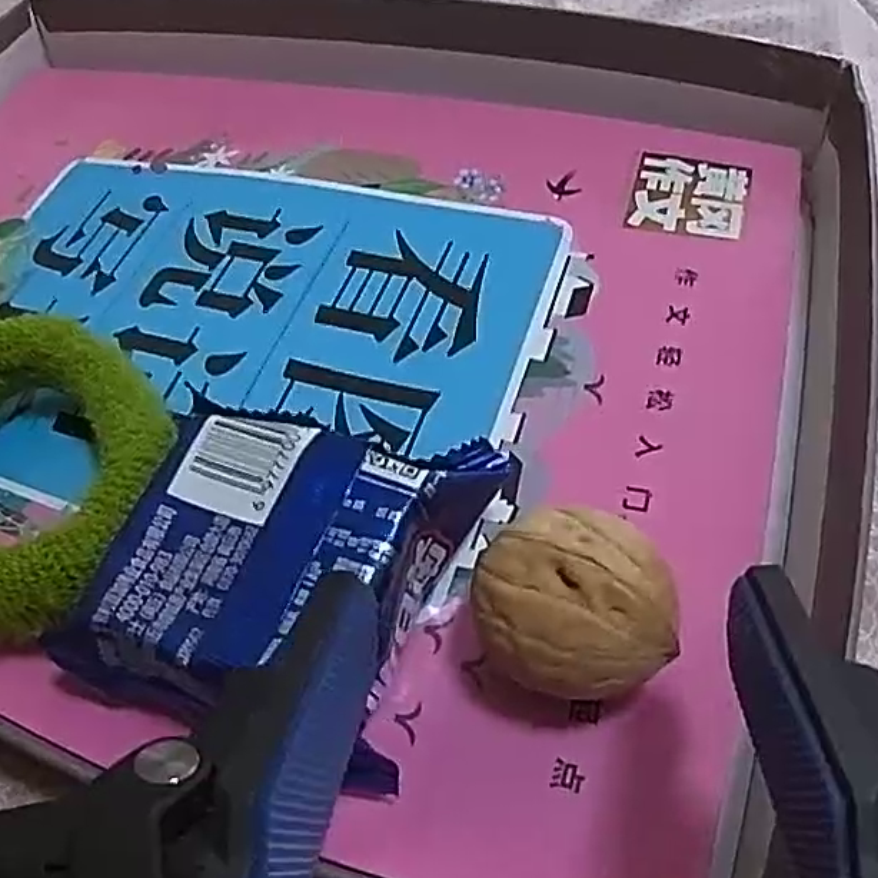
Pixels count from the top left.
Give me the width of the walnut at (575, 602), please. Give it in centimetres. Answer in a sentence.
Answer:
From the image, the width of the walnut at (575, 602) is estimated at 3.3 cm.
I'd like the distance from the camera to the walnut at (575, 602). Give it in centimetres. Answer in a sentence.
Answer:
The distance from the camera to the walnut at (575, 602) is 13.0 cm.
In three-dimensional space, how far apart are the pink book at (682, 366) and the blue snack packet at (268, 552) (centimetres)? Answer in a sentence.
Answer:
Between the pink book at (682, 366) and the blue snack packet at (268, 552), the distance is 9.9 cm.
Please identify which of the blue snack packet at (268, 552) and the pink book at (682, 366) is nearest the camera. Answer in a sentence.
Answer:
When the blue snack packet at (268, 552) and the pink book at (682, 366) are compared by distance to the camera, the closer is the blue snack packet.
